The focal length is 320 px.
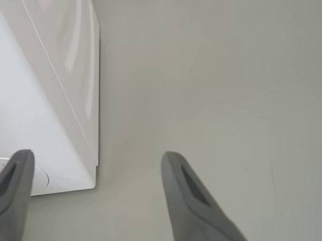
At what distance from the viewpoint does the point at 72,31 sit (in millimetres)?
435

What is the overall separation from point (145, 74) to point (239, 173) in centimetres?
24.3

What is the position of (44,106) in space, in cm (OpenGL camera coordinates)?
(-11.2, 1.3, -30.7)

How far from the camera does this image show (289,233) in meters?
0.40

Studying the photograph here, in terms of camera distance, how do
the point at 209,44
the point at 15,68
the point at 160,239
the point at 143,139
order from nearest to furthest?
the point at 15,68 < the point at 160,239 < the point at 143,139 < the point at 209,44

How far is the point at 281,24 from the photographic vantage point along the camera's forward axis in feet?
2.07

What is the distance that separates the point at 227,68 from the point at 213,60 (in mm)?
32

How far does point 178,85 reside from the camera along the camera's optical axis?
1.874ft

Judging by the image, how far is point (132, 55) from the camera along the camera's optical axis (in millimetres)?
643

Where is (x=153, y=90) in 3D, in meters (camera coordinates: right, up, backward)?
(-0.013, 0.052, -0.573)

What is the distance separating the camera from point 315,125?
1.596ft

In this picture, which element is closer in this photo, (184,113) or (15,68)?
(15,68)

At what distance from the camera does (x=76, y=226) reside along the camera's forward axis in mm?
429

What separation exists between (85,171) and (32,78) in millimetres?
165

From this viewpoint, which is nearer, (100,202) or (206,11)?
(100,202)

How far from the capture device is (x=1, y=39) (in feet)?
0.79

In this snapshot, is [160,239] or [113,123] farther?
[113,123]

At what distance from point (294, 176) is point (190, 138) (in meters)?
0.14

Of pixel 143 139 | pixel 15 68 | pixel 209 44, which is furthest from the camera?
pixel 209 44

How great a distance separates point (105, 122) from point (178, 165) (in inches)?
17.59

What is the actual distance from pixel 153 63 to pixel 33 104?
346mm

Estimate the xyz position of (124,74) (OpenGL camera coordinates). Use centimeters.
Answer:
(-6.7, 8.4, -60.7)

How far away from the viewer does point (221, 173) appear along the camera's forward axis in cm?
45.7
